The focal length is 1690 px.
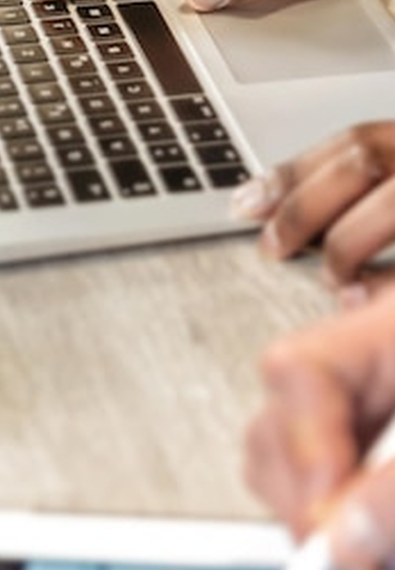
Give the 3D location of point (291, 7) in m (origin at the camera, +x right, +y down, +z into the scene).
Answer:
(0.05, -0.15, 0.91)

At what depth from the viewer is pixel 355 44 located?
874 millimetres

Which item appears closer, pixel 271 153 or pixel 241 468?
pixel 241 468

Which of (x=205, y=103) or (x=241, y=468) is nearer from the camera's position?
(x=241, y=468)

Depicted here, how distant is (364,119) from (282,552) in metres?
0.30

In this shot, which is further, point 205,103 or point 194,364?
point 205,103

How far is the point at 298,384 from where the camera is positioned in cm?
55

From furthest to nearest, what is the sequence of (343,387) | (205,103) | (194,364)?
(205,103), (194,364), (343,387)

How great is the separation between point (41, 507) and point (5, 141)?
226 mm

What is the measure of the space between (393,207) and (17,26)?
0.86 ft

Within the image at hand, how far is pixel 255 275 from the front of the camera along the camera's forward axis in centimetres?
73

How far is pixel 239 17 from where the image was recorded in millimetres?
894

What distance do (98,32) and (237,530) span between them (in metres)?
0.37

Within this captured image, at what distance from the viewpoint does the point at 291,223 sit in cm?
72

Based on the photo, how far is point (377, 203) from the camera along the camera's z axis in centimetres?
71

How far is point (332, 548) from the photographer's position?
1.67 feet

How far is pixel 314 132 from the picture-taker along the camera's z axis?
2.62 feet

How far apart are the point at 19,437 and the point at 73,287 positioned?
10 cm

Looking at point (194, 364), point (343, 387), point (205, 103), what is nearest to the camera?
point (343, 387)

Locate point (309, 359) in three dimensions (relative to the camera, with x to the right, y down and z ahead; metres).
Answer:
(0.04, 0.02, 0.56)

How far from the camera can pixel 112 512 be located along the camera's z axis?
0.60 metres

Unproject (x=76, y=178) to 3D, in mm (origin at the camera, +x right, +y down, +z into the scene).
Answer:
(-54, -48, 753)

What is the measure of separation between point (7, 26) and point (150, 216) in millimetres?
187
